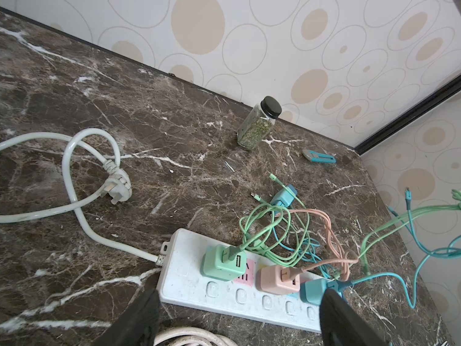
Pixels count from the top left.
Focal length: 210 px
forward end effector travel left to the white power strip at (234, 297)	4.4in.
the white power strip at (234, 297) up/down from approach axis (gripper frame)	Down 6.0in.
